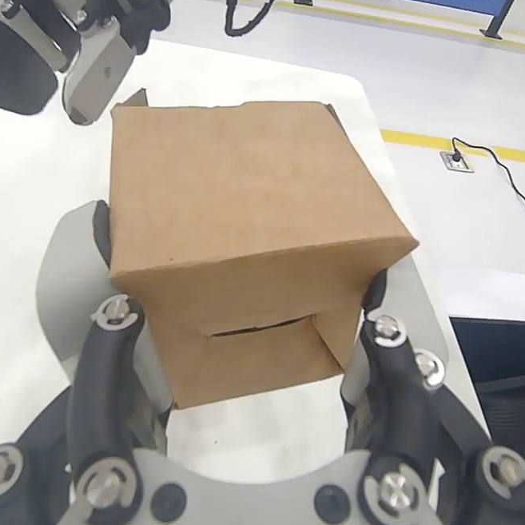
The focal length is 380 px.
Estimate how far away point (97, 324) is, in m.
0.082
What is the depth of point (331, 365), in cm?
15.0
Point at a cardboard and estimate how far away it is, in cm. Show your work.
Location: (254, 231)
Edge pixels: (112, 258), (412, 248)
Size in the image = √((412 − 112)² + (258 − 248)²) = 300 px
Actual size ≈ 7.9 cm
Distance = focal length × actual size / size in the image = 380 × 7.9 / 300 = 10.0 cm
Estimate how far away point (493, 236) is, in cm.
135.0
